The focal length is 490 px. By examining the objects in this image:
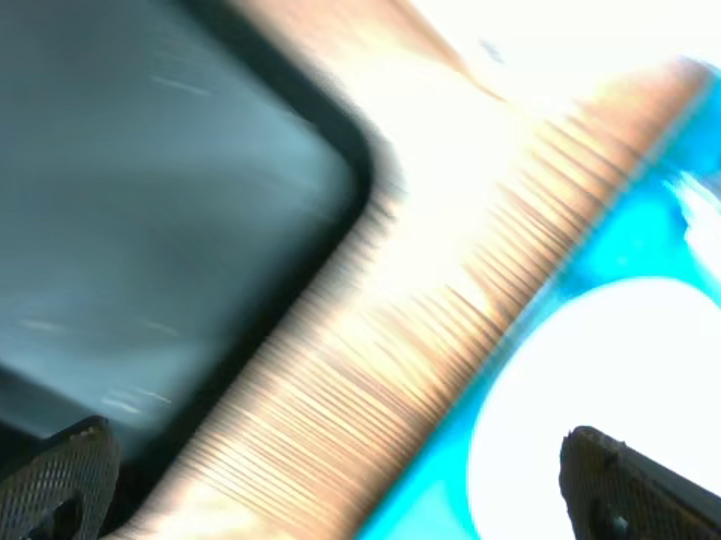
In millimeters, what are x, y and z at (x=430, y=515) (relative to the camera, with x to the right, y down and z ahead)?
(38, 136, 270)

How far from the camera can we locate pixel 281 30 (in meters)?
0.186

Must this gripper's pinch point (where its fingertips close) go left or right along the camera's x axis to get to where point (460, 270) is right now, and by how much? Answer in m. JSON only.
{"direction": "right", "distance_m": 0.053}

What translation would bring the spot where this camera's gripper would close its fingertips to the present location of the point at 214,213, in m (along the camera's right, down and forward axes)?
(-0.054, -0.057, 0.099)

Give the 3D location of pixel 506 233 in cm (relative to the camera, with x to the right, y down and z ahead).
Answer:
(7.2, -1.8, 24.4)

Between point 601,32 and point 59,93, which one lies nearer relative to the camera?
point 59,93

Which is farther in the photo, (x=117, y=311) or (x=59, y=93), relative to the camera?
(x=117, y=311)

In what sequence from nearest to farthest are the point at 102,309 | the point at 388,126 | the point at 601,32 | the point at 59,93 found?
the point at 59,93
the point at 102,309
the point at 388,126
the point at 601,32

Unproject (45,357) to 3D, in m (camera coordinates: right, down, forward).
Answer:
(-0.123, 0.034, 0.185)

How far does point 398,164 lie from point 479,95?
0.049 meters

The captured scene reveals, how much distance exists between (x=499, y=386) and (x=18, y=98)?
244 mm

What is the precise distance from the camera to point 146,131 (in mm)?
178

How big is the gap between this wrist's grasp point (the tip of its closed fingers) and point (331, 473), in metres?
0.166

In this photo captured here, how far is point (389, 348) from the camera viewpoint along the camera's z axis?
239mm

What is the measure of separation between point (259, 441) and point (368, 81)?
0.556 ft

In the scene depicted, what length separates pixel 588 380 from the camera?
0.913 ft

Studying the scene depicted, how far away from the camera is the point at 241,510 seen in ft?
0.768

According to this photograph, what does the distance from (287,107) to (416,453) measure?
0.185 metres

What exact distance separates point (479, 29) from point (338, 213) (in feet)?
0.326

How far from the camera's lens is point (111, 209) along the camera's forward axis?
18.0 centimetres

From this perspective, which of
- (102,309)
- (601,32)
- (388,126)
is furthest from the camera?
(601,32)

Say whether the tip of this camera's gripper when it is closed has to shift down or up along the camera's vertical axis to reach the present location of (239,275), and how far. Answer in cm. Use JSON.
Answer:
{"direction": "up", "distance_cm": 3.2}

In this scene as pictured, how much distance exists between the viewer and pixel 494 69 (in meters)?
0.218

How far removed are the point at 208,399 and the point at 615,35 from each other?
10.03 inches

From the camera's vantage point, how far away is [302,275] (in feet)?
0.703

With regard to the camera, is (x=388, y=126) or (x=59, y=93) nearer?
(x=59, y=93)

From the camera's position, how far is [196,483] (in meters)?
0.222
